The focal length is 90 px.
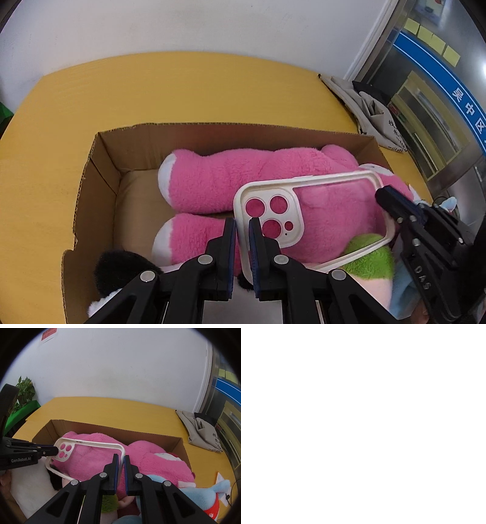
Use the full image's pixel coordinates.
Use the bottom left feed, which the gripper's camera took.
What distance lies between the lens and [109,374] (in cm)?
55.5

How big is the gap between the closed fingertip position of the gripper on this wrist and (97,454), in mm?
42

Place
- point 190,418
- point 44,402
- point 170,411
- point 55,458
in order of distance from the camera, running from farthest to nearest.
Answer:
point 44,402, point 170,411, point 190,418, point 55,458

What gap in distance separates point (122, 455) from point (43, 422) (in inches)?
20.15

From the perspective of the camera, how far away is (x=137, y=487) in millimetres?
67

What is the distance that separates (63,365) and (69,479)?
0.82m

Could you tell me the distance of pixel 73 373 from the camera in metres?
0.55

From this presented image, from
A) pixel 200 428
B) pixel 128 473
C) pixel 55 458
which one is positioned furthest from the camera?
pixel 200 428

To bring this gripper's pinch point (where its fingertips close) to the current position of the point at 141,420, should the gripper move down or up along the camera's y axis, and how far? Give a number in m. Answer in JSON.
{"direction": "up", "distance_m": 0.097}

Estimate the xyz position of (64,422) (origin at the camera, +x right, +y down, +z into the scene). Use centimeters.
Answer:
(-18.6, -3.2, 26.3)

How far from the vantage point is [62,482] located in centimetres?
12.2

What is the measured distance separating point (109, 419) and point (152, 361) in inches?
19.29

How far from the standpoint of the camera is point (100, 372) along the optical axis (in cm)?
54.8

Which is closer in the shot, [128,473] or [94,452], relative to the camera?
[128,473]

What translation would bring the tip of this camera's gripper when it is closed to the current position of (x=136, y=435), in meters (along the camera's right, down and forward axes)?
(0.042, -0.027, 0.123)

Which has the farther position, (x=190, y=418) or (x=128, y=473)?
(x=190, y=418)

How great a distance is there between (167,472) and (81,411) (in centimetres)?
50.3

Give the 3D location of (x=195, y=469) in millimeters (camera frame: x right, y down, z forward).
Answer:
(287, 144, 247)

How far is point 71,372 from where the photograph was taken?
541mm

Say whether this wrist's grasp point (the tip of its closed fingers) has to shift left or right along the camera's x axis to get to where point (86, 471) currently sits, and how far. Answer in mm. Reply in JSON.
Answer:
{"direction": "left", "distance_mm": 53}

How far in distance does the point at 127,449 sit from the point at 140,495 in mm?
118

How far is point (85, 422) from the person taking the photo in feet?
1.34

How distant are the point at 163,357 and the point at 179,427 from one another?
1.583ft

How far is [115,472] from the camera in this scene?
8.5 centimetres

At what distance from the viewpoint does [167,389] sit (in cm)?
57.2

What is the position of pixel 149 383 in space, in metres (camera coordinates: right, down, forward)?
(0.198, -0.342, 0.572)

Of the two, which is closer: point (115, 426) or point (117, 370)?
point (115, 426)
